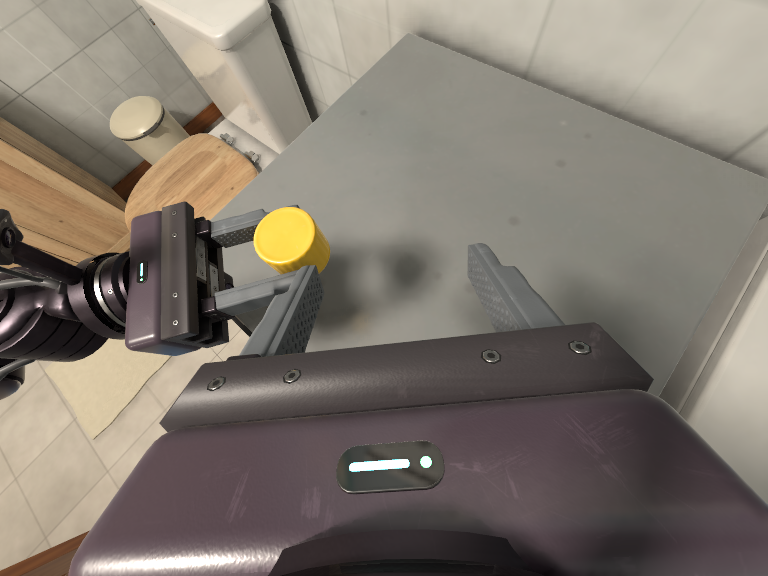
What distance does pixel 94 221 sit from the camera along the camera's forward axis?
3.980ft

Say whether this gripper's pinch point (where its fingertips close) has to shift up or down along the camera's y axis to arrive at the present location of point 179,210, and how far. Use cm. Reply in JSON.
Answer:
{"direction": "up", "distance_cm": 5.1}

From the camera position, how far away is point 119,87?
1.34 m

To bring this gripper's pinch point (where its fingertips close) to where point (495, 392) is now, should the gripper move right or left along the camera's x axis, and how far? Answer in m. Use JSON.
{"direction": "right", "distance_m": 0.019}

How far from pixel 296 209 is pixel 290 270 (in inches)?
1.84

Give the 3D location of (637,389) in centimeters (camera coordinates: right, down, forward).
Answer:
(5.3, 2.1, 5.9)

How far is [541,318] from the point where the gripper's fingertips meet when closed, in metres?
0.09

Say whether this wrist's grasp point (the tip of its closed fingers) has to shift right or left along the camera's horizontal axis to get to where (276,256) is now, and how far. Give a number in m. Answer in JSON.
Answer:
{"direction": "left", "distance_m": 0.083}

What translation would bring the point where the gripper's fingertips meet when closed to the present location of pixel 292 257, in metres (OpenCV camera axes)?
(-0.071, -0.012, 0.039)

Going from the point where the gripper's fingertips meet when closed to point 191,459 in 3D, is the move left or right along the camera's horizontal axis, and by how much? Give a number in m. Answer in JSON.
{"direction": "left", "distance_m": 0.044}

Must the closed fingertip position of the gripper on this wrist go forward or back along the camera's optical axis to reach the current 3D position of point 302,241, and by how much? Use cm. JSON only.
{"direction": "forward", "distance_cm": 4.3}

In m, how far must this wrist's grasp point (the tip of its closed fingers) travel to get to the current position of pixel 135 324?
0.18

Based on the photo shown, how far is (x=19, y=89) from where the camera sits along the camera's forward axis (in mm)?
1129

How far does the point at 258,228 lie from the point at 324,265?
57mm

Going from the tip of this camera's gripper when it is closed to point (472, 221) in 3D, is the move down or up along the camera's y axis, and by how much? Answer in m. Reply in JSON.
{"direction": "up", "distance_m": 0.081}

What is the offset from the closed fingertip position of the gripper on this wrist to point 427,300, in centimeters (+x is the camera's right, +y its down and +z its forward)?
(5.0, 2.6, 19.5)

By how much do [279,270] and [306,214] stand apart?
0.05 metres

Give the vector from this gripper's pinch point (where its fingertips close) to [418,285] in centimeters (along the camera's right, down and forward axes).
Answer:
(4.0, 0.7, 20.3)

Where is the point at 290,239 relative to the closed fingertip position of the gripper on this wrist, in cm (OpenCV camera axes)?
(-7.4, -2.5, 4.4)

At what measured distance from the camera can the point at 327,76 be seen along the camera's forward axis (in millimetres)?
808
